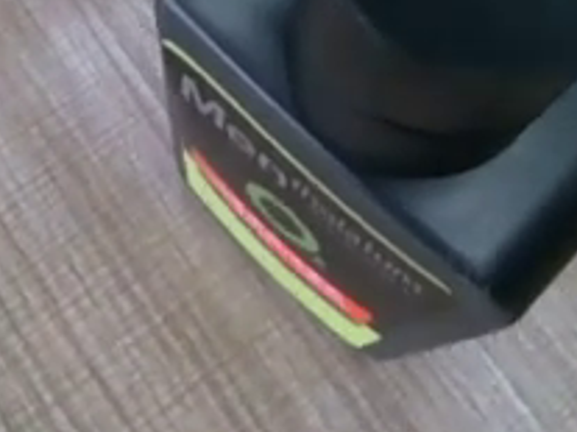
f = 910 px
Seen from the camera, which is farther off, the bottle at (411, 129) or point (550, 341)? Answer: point (550, 341)
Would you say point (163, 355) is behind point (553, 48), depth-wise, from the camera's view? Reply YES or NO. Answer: YES
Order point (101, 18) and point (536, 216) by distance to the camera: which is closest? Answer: point (536, 216)
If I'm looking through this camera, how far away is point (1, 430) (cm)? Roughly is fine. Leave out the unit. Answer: 20
